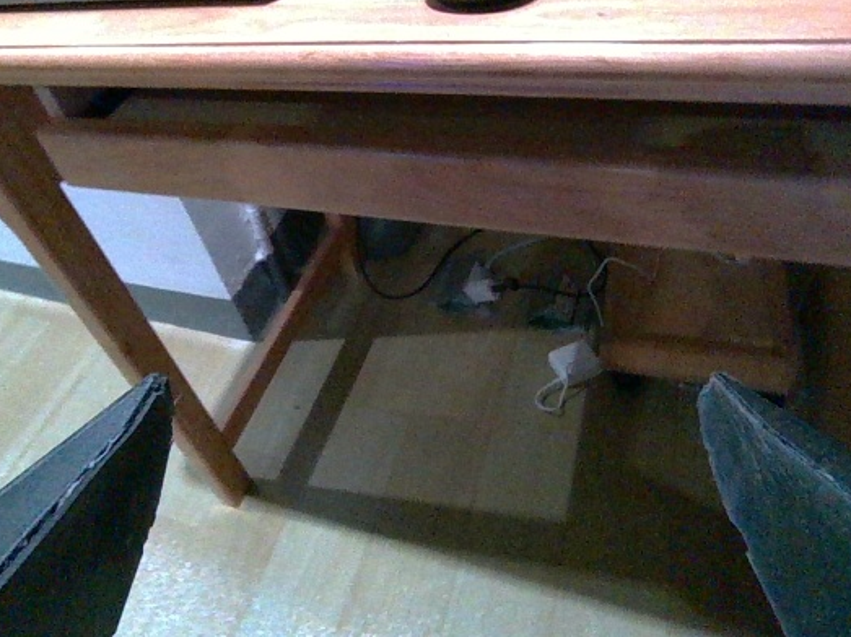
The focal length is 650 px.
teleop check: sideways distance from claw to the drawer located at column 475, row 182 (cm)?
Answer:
Right by 3.9 cm.
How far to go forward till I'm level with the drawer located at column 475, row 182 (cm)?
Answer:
About 21.3 cm.
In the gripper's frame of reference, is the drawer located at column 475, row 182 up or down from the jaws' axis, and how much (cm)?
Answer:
Down by 5.7 cm.
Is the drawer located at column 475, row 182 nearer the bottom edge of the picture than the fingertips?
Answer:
No.
